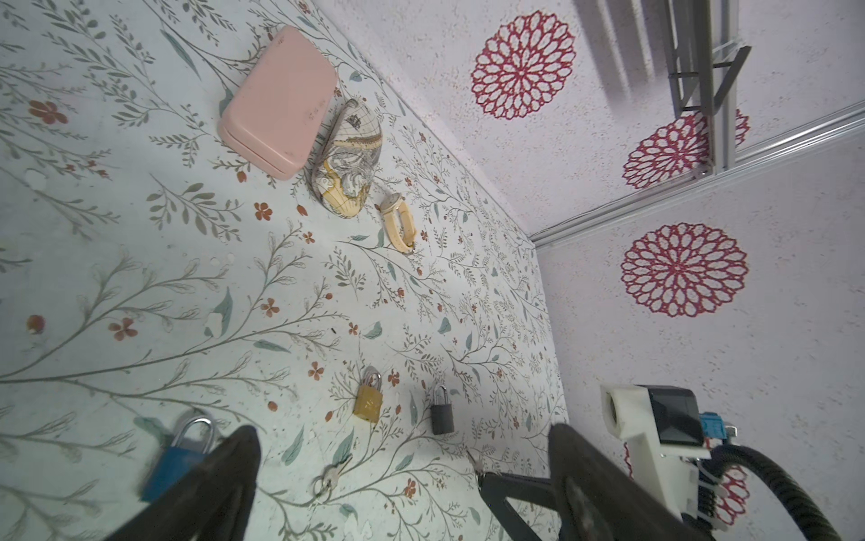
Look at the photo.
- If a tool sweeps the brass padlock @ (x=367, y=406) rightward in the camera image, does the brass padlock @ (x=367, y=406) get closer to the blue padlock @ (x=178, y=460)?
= no
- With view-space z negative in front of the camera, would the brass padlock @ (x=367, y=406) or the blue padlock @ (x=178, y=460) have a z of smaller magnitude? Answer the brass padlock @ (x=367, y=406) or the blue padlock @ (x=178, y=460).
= the blue padlock
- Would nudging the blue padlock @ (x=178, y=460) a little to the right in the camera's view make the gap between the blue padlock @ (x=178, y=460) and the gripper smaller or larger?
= smaller
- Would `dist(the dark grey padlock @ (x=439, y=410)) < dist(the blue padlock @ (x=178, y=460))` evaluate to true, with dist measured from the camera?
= no
